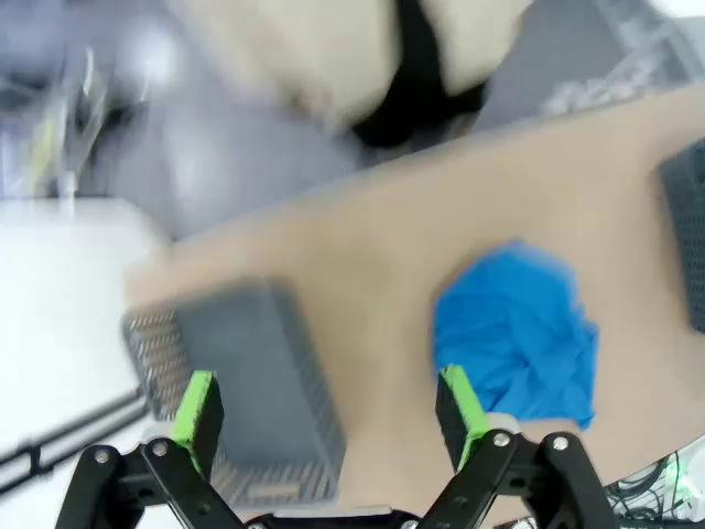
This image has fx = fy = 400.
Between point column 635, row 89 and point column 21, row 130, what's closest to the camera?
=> That's point column 635, row 89.
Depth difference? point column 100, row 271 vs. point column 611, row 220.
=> By about 0.68 m.
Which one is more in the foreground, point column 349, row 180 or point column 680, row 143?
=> Point column 680, row 143 is the nearer one.
